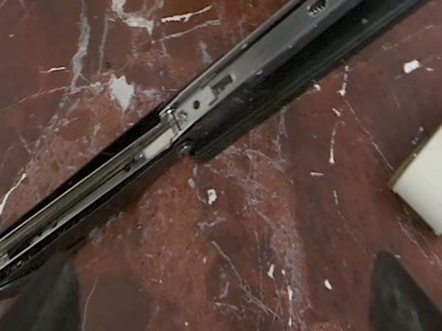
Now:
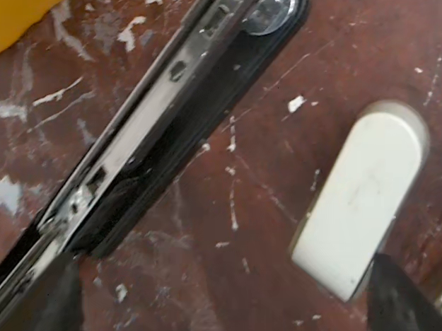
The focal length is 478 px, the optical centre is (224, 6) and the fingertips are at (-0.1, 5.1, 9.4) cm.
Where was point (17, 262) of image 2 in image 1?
[130, 142]
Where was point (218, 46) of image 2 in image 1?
out of view
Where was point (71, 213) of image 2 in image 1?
[192, 108]
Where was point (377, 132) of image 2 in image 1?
out of view
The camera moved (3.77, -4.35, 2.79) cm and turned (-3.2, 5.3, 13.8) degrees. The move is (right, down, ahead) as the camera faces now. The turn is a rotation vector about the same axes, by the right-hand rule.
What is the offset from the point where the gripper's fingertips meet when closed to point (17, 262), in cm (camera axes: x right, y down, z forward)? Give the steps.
In image 1: (130, 142)
Lens distortion: small
Without the rotation = (130, 142) rotated by (3.2, -5.3, -13.8) degrees = (118, 140)
Disparity in y = 140 - 262 = -122 px
Pixels from centre = 140 - 6 = 134 px
Depth = (focal length * move down - pixels from centre * move ahead) / disparity = (478 * (-4.35) - 134 * 2.79) / (-122) = (-2079.3 - 373.86) / (-122) = -2453.16 / (-122) = 20.1 cm
Right of the camera ≈ -8.7 cm
Down from the camera ≈ 10.1 cm
Offset = (right, down, depth) - fingertips = (-8.7, 10.1, 20.1) - (-0.1, 5.1, 9.4) = (-8.6, 5.0, 10.7) cm
Between the fingers? no
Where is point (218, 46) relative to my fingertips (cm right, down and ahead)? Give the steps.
In image 1: out of view, so can't triangulate
Estimated depth ≈ 18.6 cm
Right of the camera ≈ -0.2 cm
Down from the camera ≈ 1.4 cm
Offset = (right, down, depth) - fingertips = (-0.2, 1.4, 18.6) - (-0.1, 5.1, 9.4) = (-0.1, -3.7, 9.2) cm
Between the fingers? no
